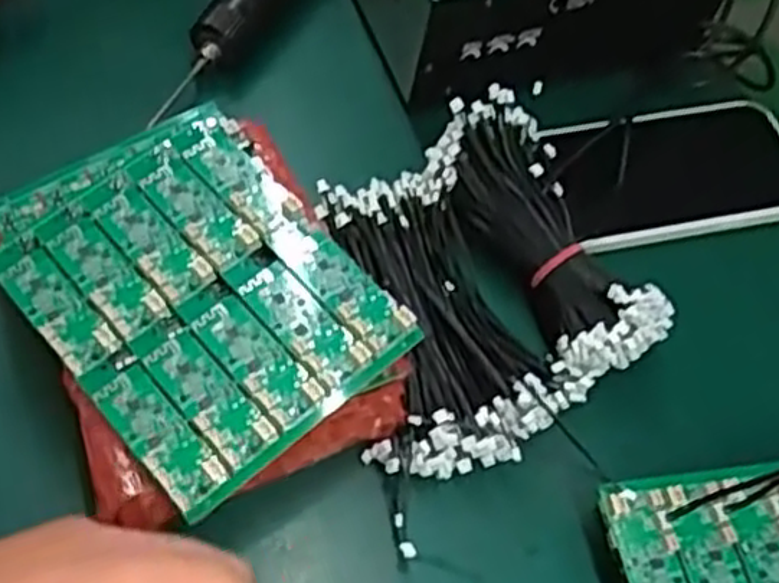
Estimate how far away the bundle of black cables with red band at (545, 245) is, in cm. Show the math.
Opposite edges: (452, 119), (635, 362)
True size ≈ 14.4 cm
Size in the image = √((635 - 452)² + (362 - 119)²) = 304 px
Focal length ≈ 910 px
Distance = focal length × true size / size in the image = 910 × 14.4 / 304 = 43.1 cm
